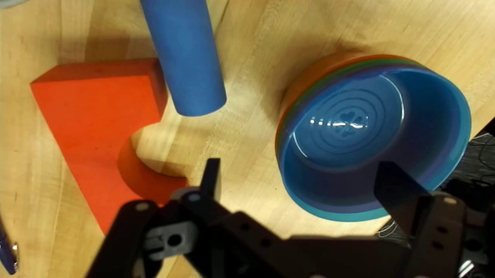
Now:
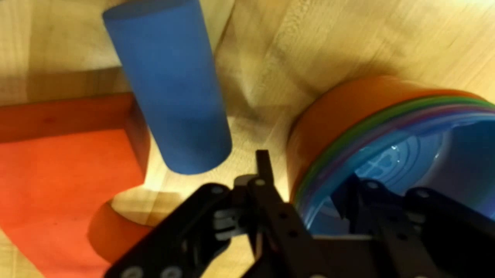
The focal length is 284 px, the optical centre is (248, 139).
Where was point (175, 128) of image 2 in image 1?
[182, 77]
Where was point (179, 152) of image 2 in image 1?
[185, 97]
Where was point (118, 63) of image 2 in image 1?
[149, 36]
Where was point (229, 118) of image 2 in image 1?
[227, 83]
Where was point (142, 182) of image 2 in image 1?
[159, 120]
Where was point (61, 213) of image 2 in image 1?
[101, 140]
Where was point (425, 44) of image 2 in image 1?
[382, 29]
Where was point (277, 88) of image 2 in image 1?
[264, 61]
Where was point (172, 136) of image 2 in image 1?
[180, 83]
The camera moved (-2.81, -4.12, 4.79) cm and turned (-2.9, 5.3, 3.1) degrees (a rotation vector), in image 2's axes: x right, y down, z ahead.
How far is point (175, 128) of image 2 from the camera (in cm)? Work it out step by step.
In image 1: (182, 77)
Lens distortion: small
With the camera's turn undone = (182, 77) rotated by (2.9, -5.3, -3.1) degrees = (149, 64)
Parallax in y = 64 - 128 = -64 px
Pixels from centre = 64 - 139 = -75 px
Depth = (focal length * move down - pixels from centre * move ahead) / parallax = (284 * (-4.12) - (-75) * 4.79) / (-64) = (-1170.08 - (-359.25)) / (-64) = -810.83 / (-64) = 12.7 cm
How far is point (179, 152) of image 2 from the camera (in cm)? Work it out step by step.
In image 1: (185, 97)
Lens distortion: small
With the camera's turn undone = (185, 97) rotated by (2.9, -5.3, -3.1) degrees = (153, 85)
Parallax in y = 85 - 152 = -67 px
Pixels from centre = 85 - 139 = -54 px
Depth = (focal length * move down - pixels from centre * move ahead) / parallax = (284 * (-4.12) - (-54) * 4.79) / (-67) = (-1170.08 - (-258.66)) / (-67) = -911.42 / (-67) = 13.6 cm
